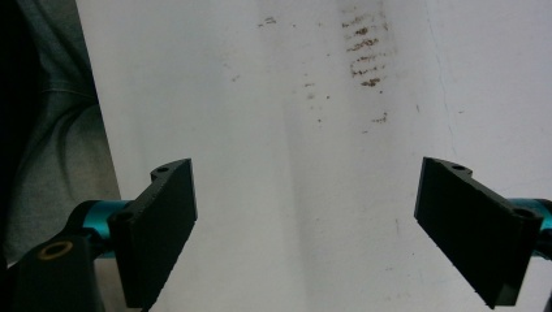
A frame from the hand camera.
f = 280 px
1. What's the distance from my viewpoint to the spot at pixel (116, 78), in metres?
0.253m
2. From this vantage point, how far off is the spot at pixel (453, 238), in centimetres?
8.3cm
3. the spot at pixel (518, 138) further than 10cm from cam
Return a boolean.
True
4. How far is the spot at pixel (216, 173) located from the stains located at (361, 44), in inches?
6.8in
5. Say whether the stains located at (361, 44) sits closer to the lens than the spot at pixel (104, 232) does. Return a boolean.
False
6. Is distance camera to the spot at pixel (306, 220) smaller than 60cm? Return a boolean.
True
